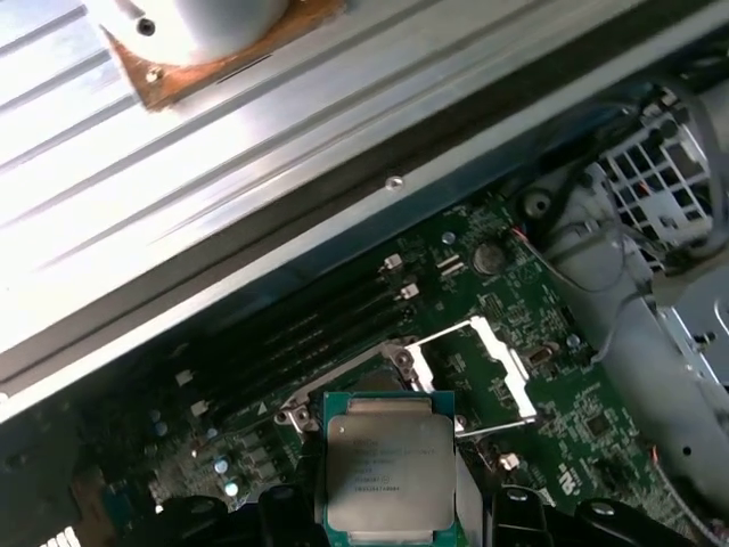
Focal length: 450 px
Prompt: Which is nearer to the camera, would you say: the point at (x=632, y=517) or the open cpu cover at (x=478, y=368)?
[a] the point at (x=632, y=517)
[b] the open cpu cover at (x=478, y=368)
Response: a

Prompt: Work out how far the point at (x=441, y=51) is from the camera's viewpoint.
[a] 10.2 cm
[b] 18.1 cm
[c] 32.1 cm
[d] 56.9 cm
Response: c

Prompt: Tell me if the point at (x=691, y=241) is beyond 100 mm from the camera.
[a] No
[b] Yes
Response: b

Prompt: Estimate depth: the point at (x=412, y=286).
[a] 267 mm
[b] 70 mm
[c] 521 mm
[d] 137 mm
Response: a

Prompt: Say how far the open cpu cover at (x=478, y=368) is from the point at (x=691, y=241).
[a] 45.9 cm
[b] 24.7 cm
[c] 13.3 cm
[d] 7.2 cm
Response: c

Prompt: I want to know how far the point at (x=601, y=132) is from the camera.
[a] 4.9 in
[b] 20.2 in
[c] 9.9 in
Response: c

